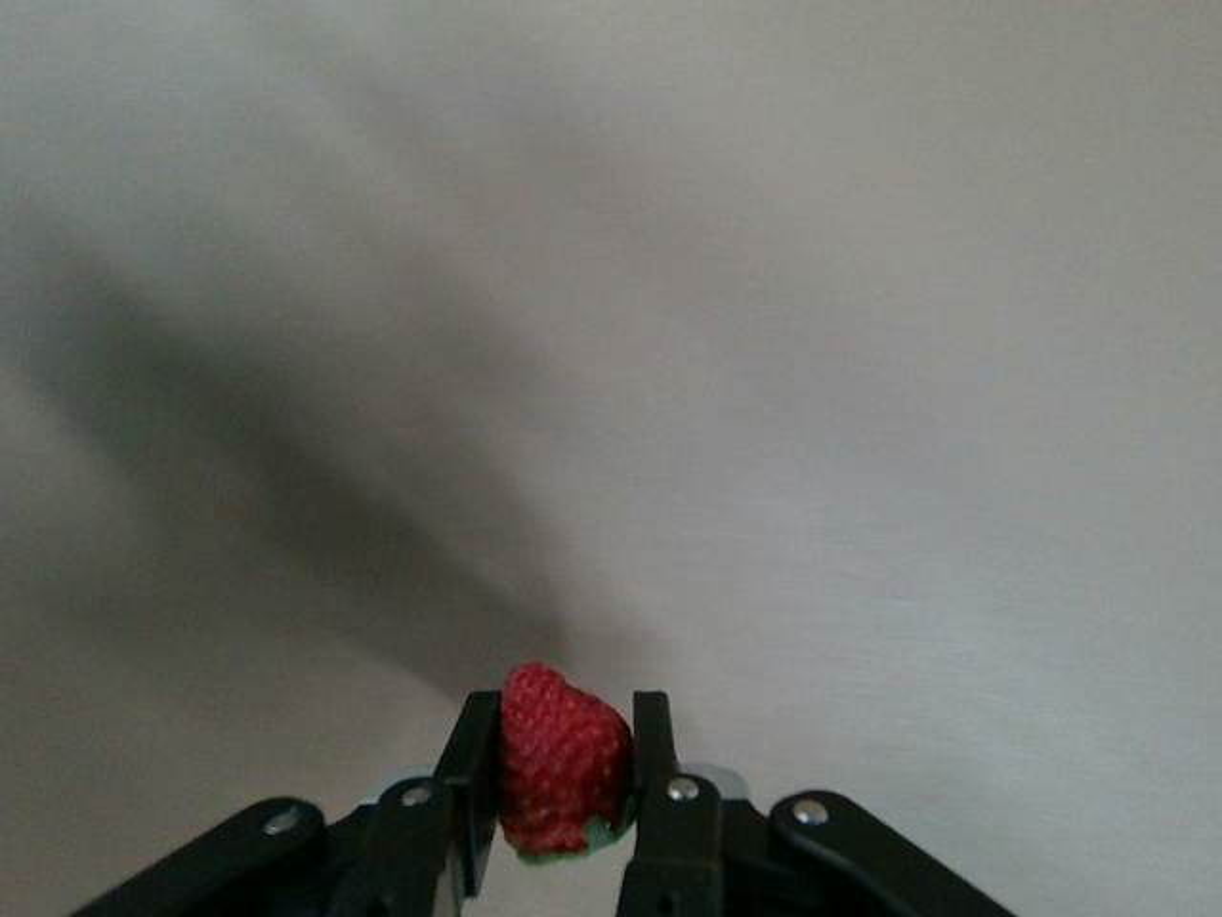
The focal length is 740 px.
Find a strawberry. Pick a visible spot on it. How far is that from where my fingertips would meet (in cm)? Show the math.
Where the fingertips would meet: pixel (567, 730), depth: about 16.4 cm
Strawberry: pixel (558, 759), depth: about 13.7 cm
Ahead = object depth - fingertip depth = 13.7 - 16.4 = -2.7 cm
Right of the fingertips: about 0.0 cm
Down from the fingertips: about -0.5 cm
Straight-line distance = sqrt(ahead^2 + right^2 + down^2) = sqrt((-2.7)^2 + 0.0^2 + (-0.5)^2) = 2.7 cm
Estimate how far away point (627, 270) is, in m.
0.196
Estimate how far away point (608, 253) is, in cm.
19.6
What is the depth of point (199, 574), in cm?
19.1
